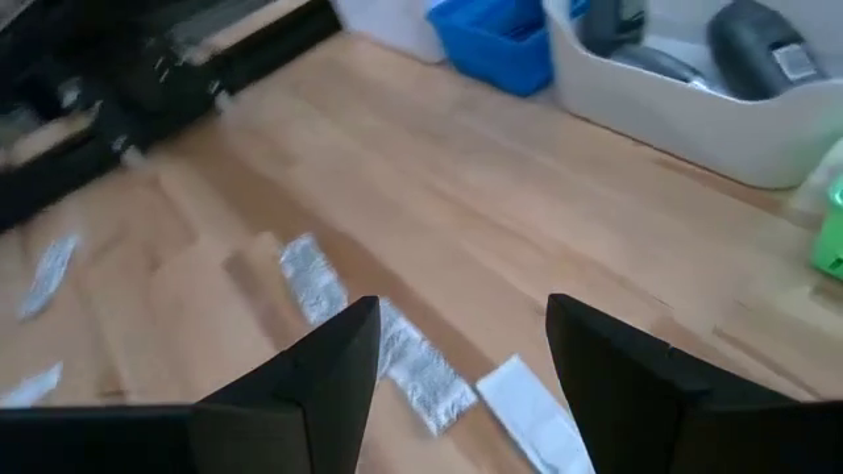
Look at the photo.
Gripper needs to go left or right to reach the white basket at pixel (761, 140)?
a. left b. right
b
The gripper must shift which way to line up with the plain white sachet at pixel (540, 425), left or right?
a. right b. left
a
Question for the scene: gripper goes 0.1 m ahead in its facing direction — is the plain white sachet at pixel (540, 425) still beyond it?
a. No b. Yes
a
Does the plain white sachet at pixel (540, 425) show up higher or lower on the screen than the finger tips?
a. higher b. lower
b
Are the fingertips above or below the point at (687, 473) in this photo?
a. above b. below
a
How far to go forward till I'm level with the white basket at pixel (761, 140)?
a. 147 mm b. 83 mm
a
